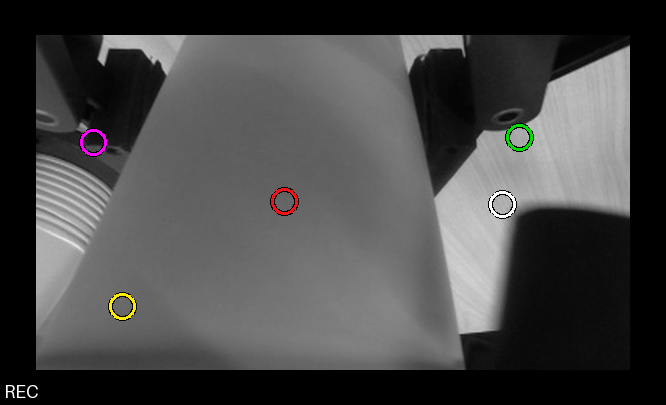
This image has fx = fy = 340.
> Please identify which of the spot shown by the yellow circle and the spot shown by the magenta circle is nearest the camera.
the spot shown by the yellow circle
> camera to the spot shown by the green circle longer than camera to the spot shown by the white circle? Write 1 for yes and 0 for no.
0
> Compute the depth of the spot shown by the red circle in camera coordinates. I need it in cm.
about 4.3 cm
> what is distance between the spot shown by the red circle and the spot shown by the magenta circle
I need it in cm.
about 4.8 cm
